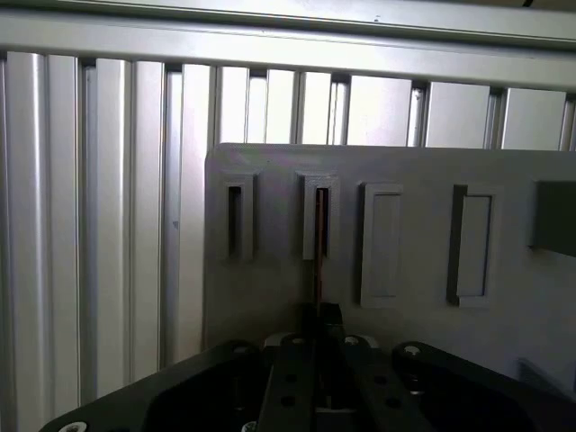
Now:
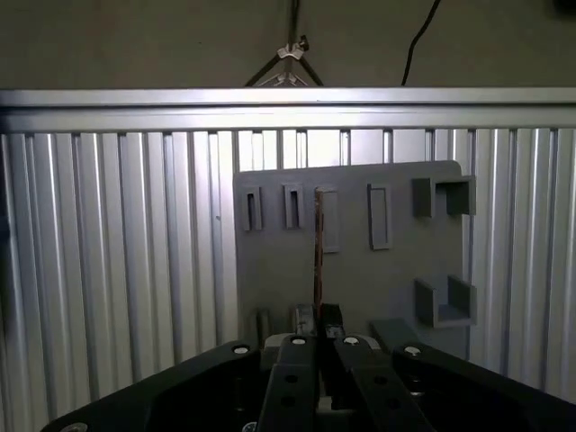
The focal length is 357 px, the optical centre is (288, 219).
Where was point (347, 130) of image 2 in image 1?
[425, 84]
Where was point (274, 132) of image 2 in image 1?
[291, 74]
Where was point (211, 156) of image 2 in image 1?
[170, 108]
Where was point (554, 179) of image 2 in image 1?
out of view
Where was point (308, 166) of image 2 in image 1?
[348, 142]
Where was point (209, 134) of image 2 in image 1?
[168, 68]
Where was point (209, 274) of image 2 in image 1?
[152, 324]
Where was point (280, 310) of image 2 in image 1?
hidden
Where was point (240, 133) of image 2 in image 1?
[226, 71]
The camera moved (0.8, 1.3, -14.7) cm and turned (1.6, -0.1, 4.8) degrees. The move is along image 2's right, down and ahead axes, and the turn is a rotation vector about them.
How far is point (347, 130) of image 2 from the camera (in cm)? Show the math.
In image 1: (425, 84)
Lens distortion: small
Without the rotation = (425, 84) rotated by (-1.6, 0.1, -4.8) degrees = (413, 84)
Shift in x = 413 − 347 = 66 px
Pixels from centre = 413 − 288 = 125 px
Depth = (focal length × move right − pixels from centre × move ahead) ÷ shift = (357 × 0.8 − 125 × (-14.7)) ÷ 66 = (285.6 − (-1837.5)) ÷ 66 = 2123.1 ÷ 66 = 32.2 cm
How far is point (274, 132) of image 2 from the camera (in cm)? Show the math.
In image 1: (291, 74)
Lens distortion: small
Without the rotation = (291, 74) rotated by (-1.6, 0.1, -4.8) degrees = (280, 86)
Shift in y = 86 − 132 = -46 px
Pixels from centre = 86 − 219 = -133 px
Depth = (focal length × move down − pixels from centre × move ahead) ÷ shift = (357 × 1.3 − (-133) × (-14.7)) ÷ (-46) = (464.1 − 1955.1) ÷ (-46) = -1491 ÷ (-46) = 32.4 cm
